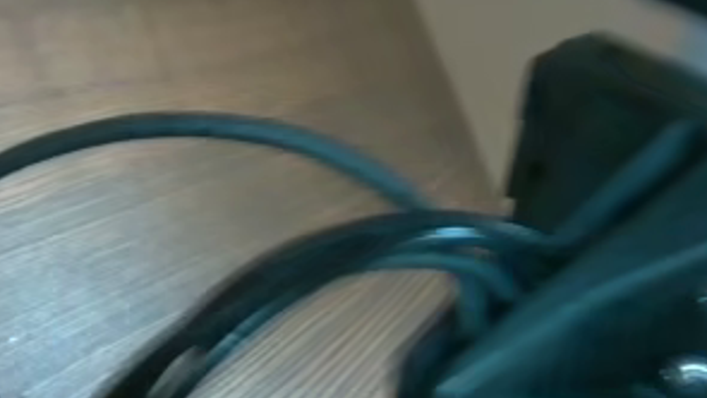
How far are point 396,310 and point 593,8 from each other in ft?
1.269

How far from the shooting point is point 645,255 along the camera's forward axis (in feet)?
0.465

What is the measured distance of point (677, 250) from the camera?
141 millimetres

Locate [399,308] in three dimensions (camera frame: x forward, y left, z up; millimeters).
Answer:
(662, -37, -92)

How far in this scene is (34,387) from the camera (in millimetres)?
353

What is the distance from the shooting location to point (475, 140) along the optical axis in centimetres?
91.1

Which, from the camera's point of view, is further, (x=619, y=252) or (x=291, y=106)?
(x=291, y=106)

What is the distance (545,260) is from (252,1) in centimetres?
51.2

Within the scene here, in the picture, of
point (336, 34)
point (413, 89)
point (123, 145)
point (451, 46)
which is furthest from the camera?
point (451, 46)

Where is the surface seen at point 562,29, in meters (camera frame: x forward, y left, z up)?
(0.833, -0.215, 0.176)

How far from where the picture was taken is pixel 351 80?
71.0 centimetres

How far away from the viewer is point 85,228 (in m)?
0.407

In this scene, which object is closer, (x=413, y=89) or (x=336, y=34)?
(x=336, y=34)

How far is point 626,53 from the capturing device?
0.187m

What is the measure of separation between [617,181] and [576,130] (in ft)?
0.056

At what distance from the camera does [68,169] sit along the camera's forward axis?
41.0 centimetres

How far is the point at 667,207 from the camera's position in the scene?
0.482 ft

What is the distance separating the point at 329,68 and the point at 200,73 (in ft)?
0.588

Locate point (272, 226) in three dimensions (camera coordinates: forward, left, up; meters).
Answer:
(0.546, 0.059, -0.019)

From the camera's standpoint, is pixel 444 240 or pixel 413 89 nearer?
pixel 444 240

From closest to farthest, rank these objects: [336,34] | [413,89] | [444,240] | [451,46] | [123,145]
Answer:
1. [444,240]
2. [123,145]
3. [336,34]
4. [413,89]
5. [451,46]

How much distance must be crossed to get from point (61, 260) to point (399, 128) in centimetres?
43.3
